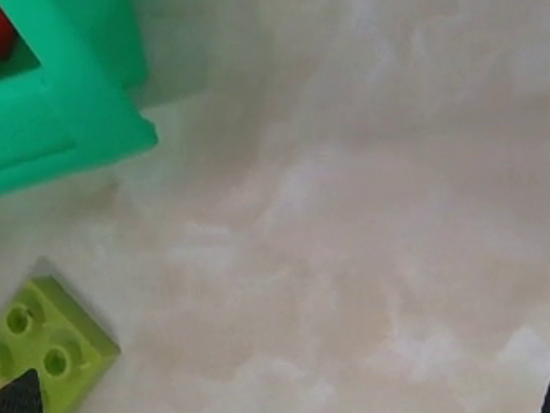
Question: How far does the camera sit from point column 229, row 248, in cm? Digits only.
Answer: 18.8

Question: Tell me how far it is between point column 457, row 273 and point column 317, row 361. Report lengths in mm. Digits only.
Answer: 41

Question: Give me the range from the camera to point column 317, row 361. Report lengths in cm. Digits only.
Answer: 18.0

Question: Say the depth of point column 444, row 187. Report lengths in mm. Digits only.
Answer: 170

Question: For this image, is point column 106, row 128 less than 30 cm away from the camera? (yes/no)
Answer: Yes

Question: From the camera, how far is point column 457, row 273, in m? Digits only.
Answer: 0.169

